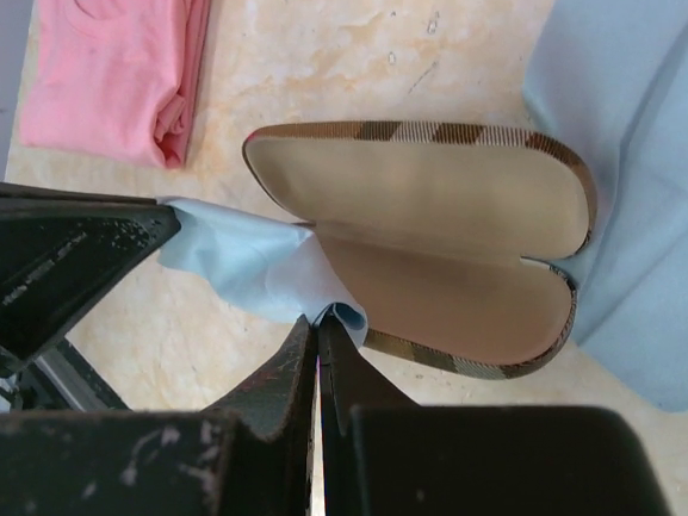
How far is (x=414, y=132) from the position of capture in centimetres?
16.9

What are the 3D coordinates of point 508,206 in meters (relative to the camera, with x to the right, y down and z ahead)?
(0.059, -0.018, 0.169)

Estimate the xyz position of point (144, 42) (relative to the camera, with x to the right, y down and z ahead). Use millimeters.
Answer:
(-147, -159, 339)

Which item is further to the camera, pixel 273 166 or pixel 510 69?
pixel 273 166

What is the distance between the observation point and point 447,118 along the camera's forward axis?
219mm

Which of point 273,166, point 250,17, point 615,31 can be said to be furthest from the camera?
point 250,17

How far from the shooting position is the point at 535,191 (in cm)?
15.4

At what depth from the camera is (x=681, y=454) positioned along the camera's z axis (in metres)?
0.16

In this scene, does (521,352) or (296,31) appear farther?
(296,31)

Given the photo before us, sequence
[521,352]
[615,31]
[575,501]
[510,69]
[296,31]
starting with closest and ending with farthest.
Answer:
[575,501], [521,352], [615,31], [510,69], [296,31]

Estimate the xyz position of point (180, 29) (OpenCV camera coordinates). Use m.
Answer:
(-0.110, -0.154, 0.309)

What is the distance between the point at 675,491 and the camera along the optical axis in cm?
16.5

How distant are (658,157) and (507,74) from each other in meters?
0.07

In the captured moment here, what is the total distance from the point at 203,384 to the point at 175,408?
0.04 m

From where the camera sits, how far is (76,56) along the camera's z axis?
1.273 feet

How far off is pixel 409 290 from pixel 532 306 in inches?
1.92

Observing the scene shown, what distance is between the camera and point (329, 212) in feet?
0.76

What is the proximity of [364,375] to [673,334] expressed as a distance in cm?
13.3

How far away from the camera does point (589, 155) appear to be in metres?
0.18

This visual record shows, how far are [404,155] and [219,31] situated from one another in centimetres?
21.2

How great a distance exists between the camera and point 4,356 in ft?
0.54

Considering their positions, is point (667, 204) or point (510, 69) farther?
point (510, 69)

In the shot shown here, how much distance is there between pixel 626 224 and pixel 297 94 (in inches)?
7.28
